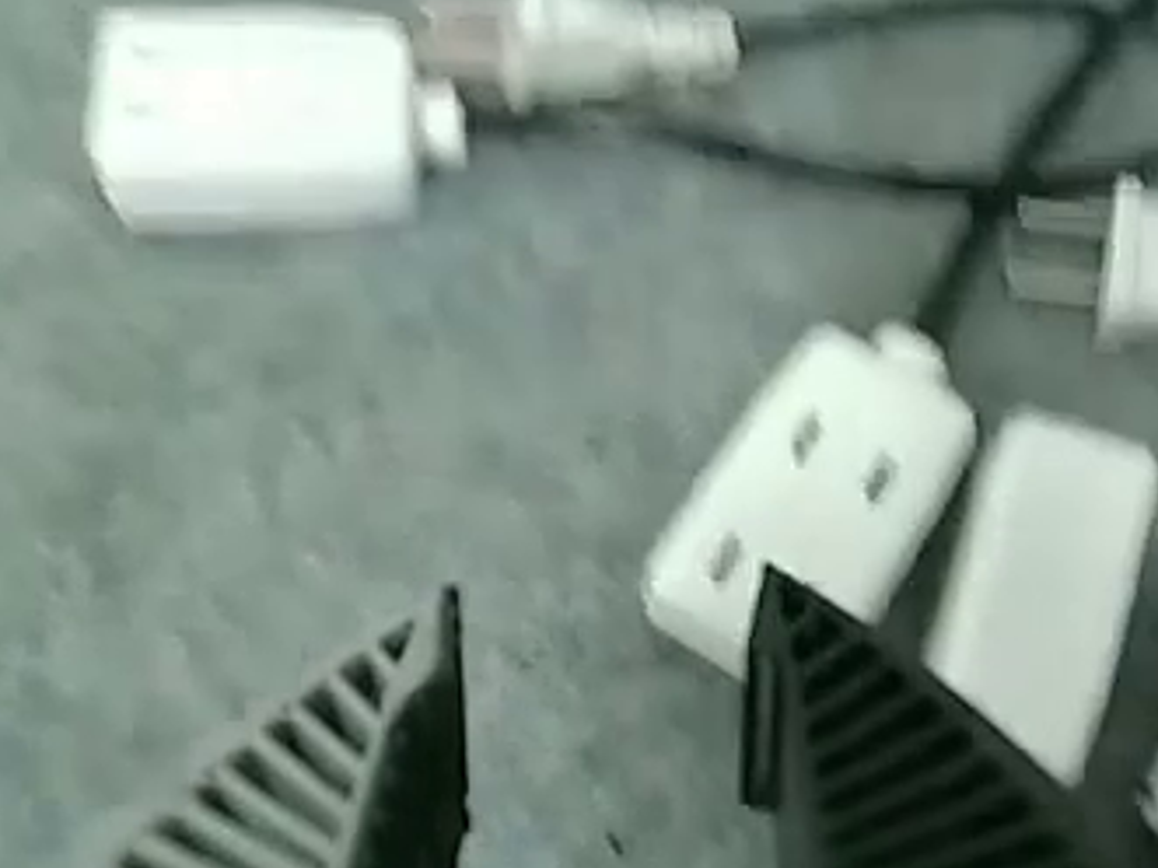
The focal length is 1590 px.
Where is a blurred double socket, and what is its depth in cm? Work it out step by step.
Location: (813, 491)
Edges: (712, 663), (928, 339)
Apparent span = sqrt((928 - 712)**2 + (663 - 339)**2) = 389 px
True span ~ 5.2 cm
Depth = focal length * true span / apparent span = 1590 * 5.2 / 389 = 21.3 cm
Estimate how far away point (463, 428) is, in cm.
22.0
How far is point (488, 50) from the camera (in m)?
0.234
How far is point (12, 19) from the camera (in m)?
0.248
